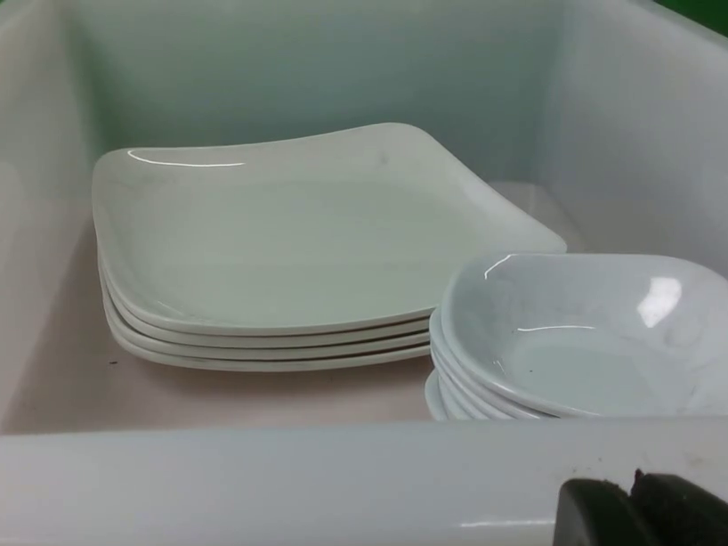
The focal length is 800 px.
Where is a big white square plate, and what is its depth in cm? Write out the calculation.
Location: (305, 234)
Edge pixels: (101, 252), (523, 212)
Size in pixels = √((523 - 101)² + (252 - 212)²) = 424 px
Actual size ≈ 23.4 cm
Distance from the camera = focal length · actual size / size in pixels = 800 · 23.4 / 424 = 44.2 cm
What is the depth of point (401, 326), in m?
0.377
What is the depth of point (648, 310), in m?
0.345
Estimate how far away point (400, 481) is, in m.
0.129
